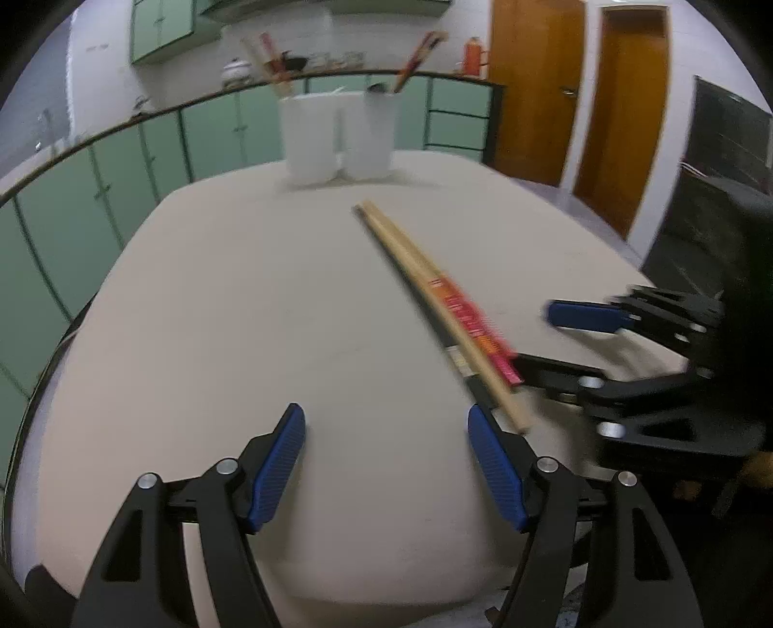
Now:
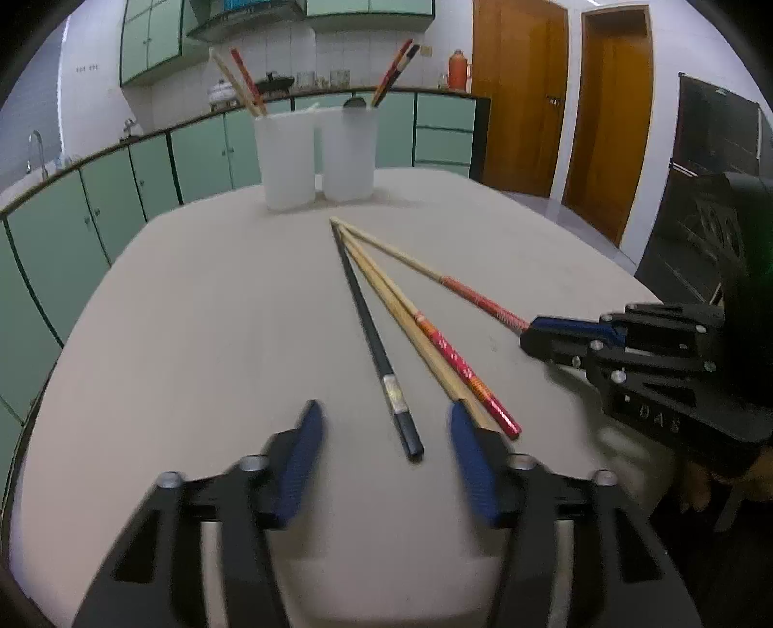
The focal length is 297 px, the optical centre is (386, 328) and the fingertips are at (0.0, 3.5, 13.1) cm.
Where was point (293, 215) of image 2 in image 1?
[311, 192]
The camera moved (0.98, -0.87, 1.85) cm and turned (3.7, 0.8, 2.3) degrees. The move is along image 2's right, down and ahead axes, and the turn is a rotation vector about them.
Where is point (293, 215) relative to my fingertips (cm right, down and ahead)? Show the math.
Match in image 1: (311, 192)
Lens distortion: too large to triangulate
Depth ≈ 31.2 cm
Right of the camera ≈ -10.7 cm
Down from the camera ≈ -13.1 cm
From the fingertips = (right, down, depth) - fingertips = (-10.7, -13.1, 31.2) - (0.0, 3.5, 13.1) = (-10.7, -16.6, 18.1) cm
Between the fingers? no
